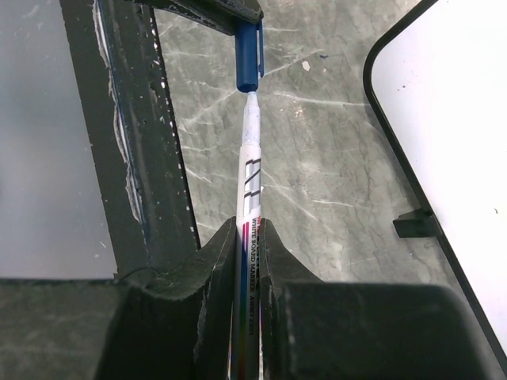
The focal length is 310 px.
**Question:** Find the true width of the small blue marker cap. (Unit: mm) Format: JSON
**Answer:** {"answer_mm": 14}

**Question:** Give me a length estimate for the small blue marker cap. (Unit: mm) Format: JSON
**Answer:** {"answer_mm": 34}

**Question:** Estimate depth: the small blue marker cap. (Unit: mm) Format: JSON
**Answer:** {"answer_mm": 153}

**Question:** Camera distance of the whiteboard at <439, 79> in mm? Format: JSON
**Answer:** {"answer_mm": 164}

